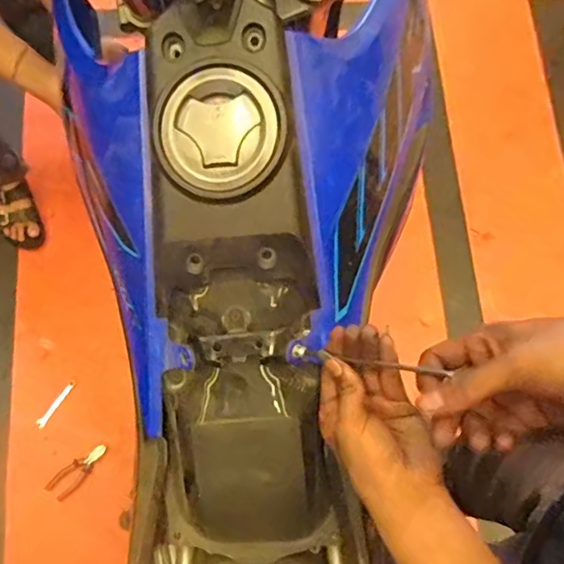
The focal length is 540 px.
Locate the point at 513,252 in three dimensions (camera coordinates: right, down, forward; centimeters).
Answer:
(64.1, -6.9, 160.9)

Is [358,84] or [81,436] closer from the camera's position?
[358,84]

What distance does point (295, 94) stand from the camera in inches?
17.31

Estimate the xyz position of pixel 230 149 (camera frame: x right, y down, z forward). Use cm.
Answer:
(-4.1, -9.8, 42.2)

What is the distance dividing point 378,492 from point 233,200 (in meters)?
0.247

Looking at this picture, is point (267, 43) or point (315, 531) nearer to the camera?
point (267, 43)

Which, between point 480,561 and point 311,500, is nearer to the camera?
point 480,561

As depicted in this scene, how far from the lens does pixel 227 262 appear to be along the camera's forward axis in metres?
0.446

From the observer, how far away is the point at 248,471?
1.560 ft

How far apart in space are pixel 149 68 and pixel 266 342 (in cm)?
23.5

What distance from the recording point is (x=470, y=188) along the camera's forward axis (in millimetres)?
1779

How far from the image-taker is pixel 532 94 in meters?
1.724

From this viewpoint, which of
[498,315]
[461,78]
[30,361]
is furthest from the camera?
[461,78]

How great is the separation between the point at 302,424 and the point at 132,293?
7.72 inches

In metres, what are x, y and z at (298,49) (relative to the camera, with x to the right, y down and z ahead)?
(0.009, -0.174, 0.440)

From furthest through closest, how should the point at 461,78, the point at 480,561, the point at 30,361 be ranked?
the point at 461,78, the point at 30,361, the point at 480,561

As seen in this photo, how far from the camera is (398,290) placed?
1.459 m

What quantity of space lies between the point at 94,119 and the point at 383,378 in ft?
1.123

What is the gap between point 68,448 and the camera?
122.9cm

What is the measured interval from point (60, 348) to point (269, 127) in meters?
1.115

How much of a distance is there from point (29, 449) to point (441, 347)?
114.2 centimetres

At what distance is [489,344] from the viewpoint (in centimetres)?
36.7

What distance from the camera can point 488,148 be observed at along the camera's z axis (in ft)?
5.730
